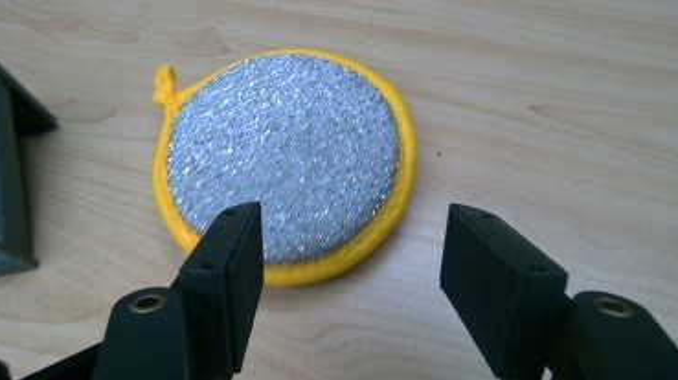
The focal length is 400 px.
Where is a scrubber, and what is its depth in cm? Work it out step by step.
Location: (287, 160)
Edge pixels: (153, 167), (414, 167)
Span in the image = 414 - 153 = 261 px
Real span ~ 11.5 cm
Depth = focal length * real span / span in the image = 400 * 11.5 / 261 = 17.6 cm
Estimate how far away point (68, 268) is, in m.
0.19
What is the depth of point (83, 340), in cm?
17.6
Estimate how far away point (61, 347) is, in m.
0.18
